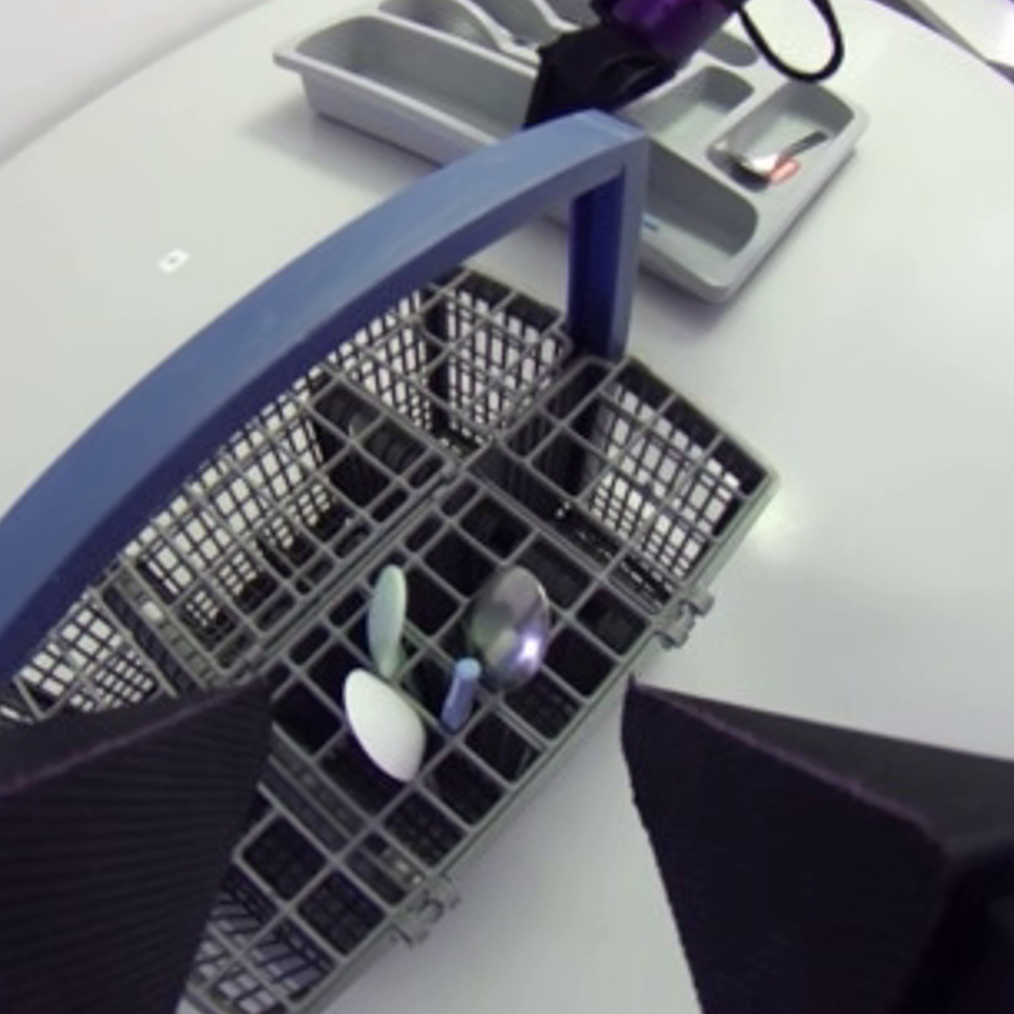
Ignore everything else; how wide is the steel round-bowled spoon at pixel column 510, row 610 (metres)?
Answer: 0.021
Let me check the distance from the grey drawer organizer at pixel column 413, row 68 to the steel round-bowled spoon at pixel column 510, row 610. Report lengths in metres.
Answer: 0.474
Compute the depth of the blue handle in camera coordinates. Report lengths in metres.
Answer: 0.142
Which one is closer to the lens, the grey drawer organizer at pixel column 413, row 68 or the steel round-bowled spoon at pixel column 510, row 610, in this image?
Answer: steel round-bowled spoon
